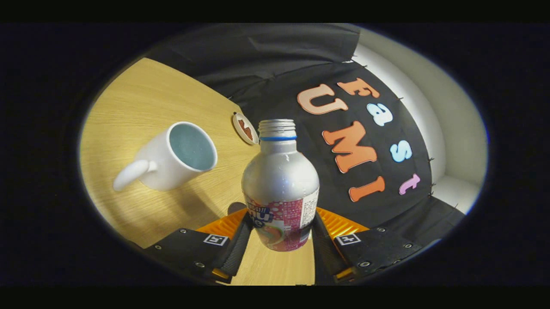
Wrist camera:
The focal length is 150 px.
1. what is distance of the aluminium bottle at column 279, row 189 to the camera
Give it in mm. Leave out the unit.
91
2. Checking: how far is the point at column 381, row 90 from my camera right now in mm? Leave out the unit.
771
3. Depth estimate for the point at column 259, row 171, please. Give it in mm. Leave out the unit.
98
4. What is the distance between the camera and the point at column 297, row 85 in mm? Leave out the unit.
869
5. How much is the distance from the point at column 259, row 171 to the aluminium bottle at column 279, row 189 in mm? Leave out the unit.
22
6. How far is the point at column 297, row 85 located from the point at column 215, row 216 in mm? Leave out the unit.
1103
7. Guess how far the point at column 387, row 99 is from the lens. Give it in mm. Leave out the unit.
770
8. Would you say the point at column 209, row 144 lies more than 70 millimetres from where the camera is? (Y/N)
Y
